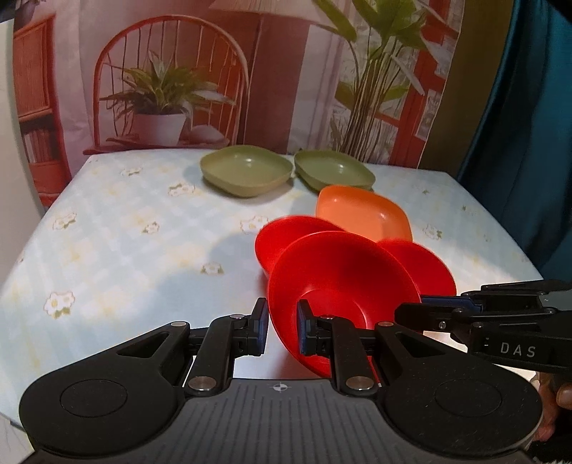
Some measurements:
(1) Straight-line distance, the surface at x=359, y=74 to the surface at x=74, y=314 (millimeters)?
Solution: 669 mm
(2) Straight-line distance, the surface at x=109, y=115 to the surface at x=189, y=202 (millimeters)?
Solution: 406 mm
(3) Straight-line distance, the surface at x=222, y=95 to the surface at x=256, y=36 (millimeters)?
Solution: 156 mm
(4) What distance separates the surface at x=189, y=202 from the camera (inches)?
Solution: 14.7 in
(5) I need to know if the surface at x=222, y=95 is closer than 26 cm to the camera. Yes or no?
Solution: No
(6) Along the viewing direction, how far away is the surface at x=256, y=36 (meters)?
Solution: 0.437 m
